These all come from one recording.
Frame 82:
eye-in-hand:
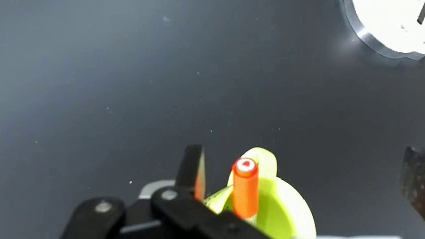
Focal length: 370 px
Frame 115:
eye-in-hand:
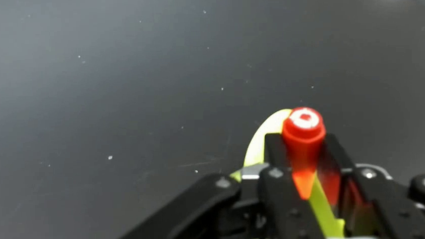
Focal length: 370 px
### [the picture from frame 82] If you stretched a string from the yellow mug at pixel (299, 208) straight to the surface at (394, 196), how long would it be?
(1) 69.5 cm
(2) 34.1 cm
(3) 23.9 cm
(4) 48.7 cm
(3)

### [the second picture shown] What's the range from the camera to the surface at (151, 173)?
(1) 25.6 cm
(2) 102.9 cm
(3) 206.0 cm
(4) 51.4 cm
(1)

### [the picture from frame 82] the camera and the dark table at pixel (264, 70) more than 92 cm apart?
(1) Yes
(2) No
(2)

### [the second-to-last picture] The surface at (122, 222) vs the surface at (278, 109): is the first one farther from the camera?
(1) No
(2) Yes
(1)

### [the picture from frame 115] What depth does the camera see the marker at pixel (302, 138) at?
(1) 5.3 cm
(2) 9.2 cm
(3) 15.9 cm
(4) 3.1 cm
(3)

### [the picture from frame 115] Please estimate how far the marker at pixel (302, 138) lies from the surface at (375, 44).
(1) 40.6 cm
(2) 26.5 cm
(2)

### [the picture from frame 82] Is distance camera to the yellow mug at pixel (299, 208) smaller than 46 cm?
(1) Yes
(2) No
(1)

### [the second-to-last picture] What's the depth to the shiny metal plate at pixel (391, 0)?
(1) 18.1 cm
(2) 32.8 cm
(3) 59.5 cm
(3)

